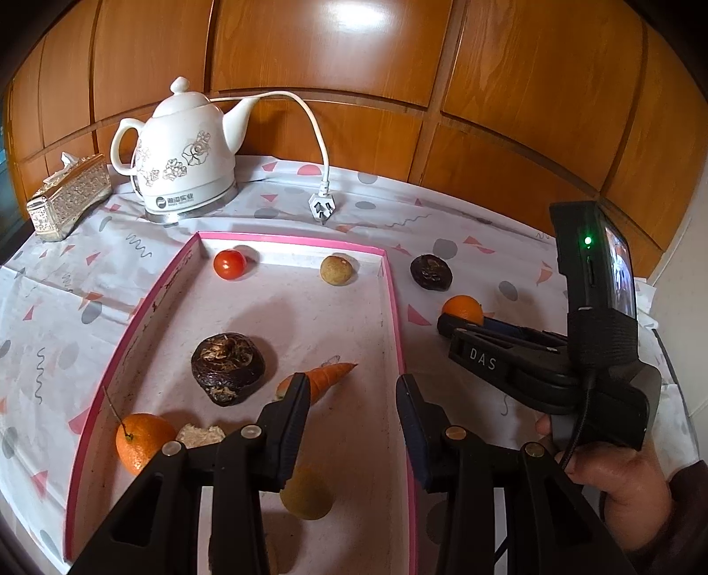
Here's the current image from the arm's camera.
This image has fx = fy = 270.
### Checking: how far is the surface at 513,246 from my camera right now, in cm?
~38.5 centimetres

### Which one is less deep in the scene, the surface at 150,141 or the surface at 538,353?
the surface at 538,353

### Is the surface at 127,345 or the surface at 252,307 the nearer one?
the surface at 127,345

### Could you work out the distance between the surface at 127,345 and the surface at 440,505, in cm?
~23.1 centimetres

### Depth ordering question: the surface at 559,163 in front of the surface at 440,505 relative to the camera? True or false?
false

### What is the Euclidean distance between the surface at 513,246 and the surface at 252,307, in cm?
~40.3 centimetres

